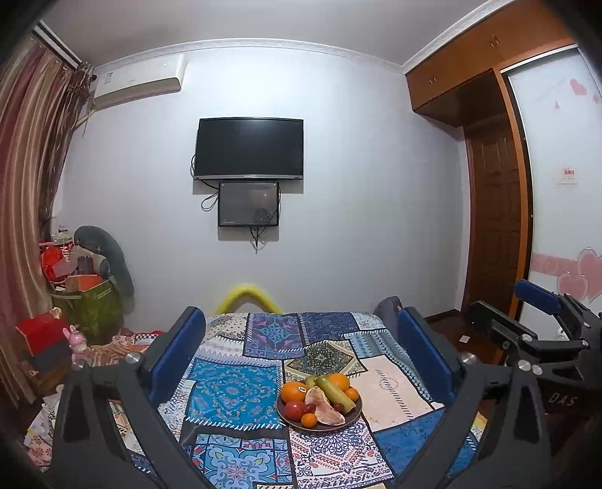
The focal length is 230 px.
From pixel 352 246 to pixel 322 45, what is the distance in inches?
67.91

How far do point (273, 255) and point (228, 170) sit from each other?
0.645 m

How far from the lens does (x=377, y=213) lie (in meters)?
1.704

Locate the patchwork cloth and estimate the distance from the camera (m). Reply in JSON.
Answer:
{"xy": [232, 391], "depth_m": 0.465}

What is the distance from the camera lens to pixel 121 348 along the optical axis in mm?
726

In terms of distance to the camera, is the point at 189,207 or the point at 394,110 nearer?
the point at 189,207

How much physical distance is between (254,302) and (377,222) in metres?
1.083

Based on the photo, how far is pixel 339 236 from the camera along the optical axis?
165.3cm

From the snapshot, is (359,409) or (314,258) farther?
(314,258)

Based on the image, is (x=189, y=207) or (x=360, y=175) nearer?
(x=189, y=207)

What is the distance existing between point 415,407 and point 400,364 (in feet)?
0.627

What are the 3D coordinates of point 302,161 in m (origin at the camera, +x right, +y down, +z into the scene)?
(0.001, -0.543, 1.486)

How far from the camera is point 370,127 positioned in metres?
1.635

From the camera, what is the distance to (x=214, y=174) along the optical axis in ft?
4.471

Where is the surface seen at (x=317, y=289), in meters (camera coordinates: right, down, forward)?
(0.110, 0.342, 1.655)

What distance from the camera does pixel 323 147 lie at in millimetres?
1569

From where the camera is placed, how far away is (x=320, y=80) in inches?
59.51

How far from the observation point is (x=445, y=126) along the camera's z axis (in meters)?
1.807
